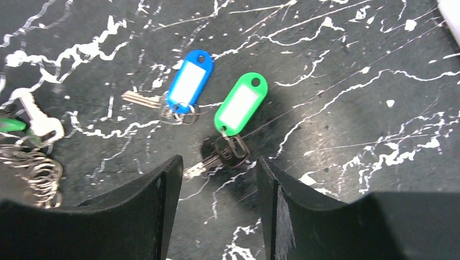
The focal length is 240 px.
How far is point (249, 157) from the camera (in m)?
0.171
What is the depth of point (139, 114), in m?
0.183
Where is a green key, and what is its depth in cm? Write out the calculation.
Position in the image: (246, 96)
Edges: (228, 95), (253, 112)
Size in the image = sqrt((253 - 228)**2 + (112 - 95)**2) = 30 px
Physical size ~ 2.2 cm
Distance from the camera = focal length * physical size / size in the image = 240 * 2.2 / 30 = 17.6 cm
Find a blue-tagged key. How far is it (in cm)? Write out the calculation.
Position in the image: (189, 82)
Edges: (174, 111), (204, 51)
Size in the image = sqrt((204 - 174)**2 + (111 - 51)**2) = 67 px
Physical size ~ 4.8 cm
Distance from the camera = focal length * physical size / size in the image = 240 * 4.8 / 67 = 17.2 cm
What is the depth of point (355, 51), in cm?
15.1
